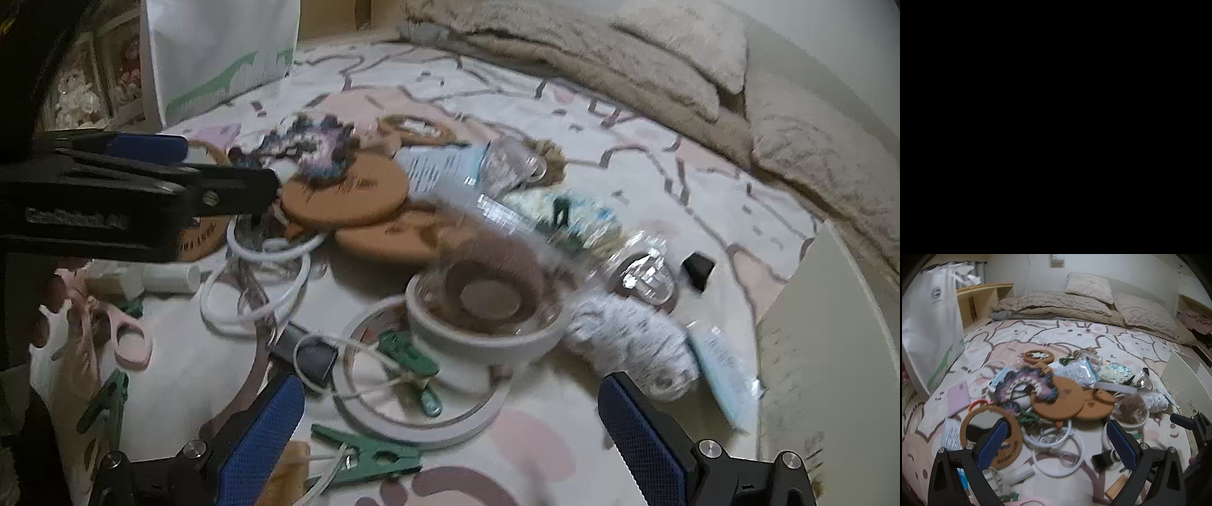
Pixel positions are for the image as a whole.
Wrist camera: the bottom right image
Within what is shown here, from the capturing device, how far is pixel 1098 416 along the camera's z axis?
6.99 inches

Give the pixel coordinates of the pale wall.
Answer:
(1037, 271)

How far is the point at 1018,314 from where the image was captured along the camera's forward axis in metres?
0.645

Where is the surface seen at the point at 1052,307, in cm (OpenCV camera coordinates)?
(-2.3, -50.1, 62.6)

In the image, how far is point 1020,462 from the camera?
0.490 feet

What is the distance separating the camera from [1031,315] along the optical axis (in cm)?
65.2

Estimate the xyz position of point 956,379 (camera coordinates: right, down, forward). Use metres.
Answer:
(-0.286, -0.021, 0.254)

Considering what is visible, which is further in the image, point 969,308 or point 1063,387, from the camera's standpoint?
point 969,308

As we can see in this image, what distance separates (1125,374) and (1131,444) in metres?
0.235

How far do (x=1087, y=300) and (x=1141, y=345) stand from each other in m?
0.487

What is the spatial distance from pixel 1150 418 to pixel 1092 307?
73.1 centimetres

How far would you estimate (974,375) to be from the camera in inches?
10.93

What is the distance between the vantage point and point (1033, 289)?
0.853m

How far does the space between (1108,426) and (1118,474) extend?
11.4 cm

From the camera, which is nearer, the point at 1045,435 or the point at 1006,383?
the point at 1045,435

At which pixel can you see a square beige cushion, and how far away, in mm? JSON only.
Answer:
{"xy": [1089, 286], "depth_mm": 626}

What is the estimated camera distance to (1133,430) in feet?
0.522

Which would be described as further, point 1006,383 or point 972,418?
point 1006,383

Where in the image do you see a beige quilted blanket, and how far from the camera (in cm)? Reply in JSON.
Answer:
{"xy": [1057, 305], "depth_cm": 62.3}

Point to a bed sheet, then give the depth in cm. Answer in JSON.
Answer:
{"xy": [1057, 335], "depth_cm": 48.0}

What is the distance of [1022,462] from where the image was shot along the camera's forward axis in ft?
0.491
